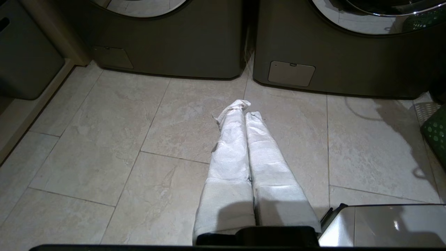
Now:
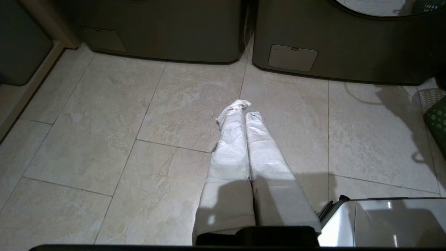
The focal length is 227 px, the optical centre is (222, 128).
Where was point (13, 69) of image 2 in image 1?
[26, 84]
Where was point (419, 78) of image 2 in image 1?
[414, 92]
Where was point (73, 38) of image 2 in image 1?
[83, 56]
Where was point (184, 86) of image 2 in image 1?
[188, 101]
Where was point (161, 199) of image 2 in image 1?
[163, 210]
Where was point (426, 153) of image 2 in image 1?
[425, 165]
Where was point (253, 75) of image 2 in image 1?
[254, 90]
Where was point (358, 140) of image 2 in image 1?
[357, 152]
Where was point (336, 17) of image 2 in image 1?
[330, 35]
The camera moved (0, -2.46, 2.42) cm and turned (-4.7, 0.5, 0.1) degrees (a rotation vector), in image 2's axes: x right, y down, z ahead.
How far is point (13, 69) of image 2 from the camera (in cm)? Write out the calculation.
Same point in image 1: (26, 84)
Lens distortion: small
Without the rotation = (26, 84) rotated by (4.7, -0.5, -0.1) degrees = (19, 64)
Disparity in x = 19 - 13 = 6 px, too small to triangulate
Estimated depth: about 85.4 cm
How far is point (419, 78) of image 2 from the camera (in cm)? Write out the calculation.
Same point in image 1: (414, 92)
Lens distortion: small
Without the rotation = (414, 92) rotated by (4.7, -0.5, -0.1) degrees = (414, 73)
Disparity in x = 414 - 419 = -5 px, too small to triangulate
Estimated depth: about 84.5 cm
